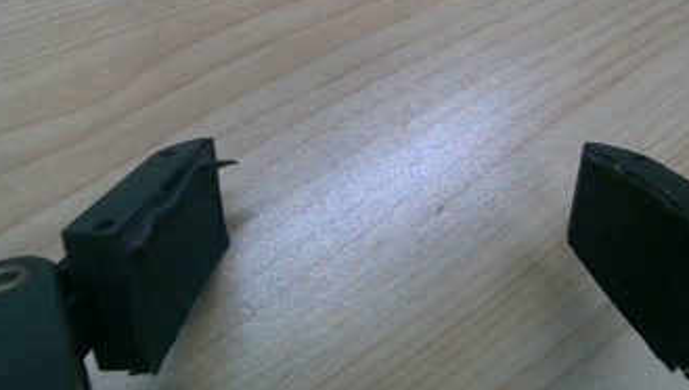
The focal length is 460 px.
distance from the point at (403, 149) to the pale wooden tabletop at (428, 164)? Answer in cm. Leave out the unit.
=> 0.8
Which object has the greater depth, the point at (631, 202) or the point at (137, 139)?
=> point at (137, 139)
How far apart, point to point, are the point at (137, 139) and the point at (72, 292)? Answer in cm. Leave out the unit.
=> 5.7
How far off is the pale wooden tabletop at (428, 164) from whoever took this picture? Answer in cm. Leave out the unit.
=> 11.7
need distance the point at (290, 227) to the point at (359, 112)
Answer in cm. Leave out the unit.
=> 3.7
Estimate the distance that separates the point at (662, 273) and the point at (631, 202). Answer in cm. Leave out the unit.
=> 1.2
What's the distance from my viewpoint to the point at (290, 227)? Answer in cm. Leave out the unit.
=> 10.7
